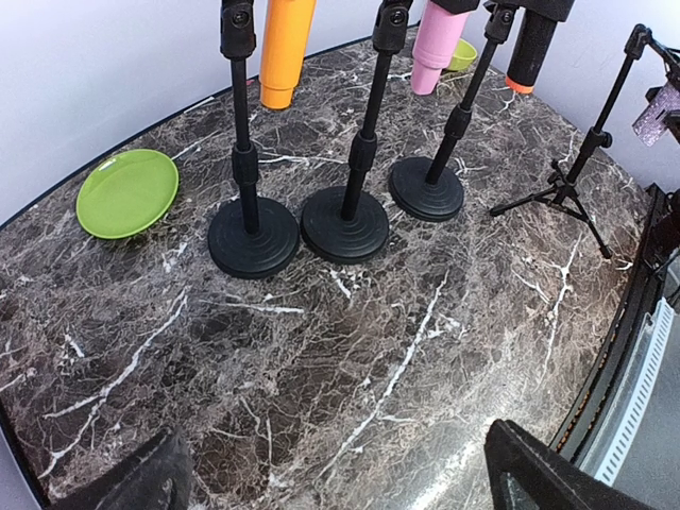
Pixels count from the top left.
In standard image coordinates, is the x value of the pink microphone greater than half the image width?
yes
To centre the pink microphone, which direction would be productive to pan, left or right?
right
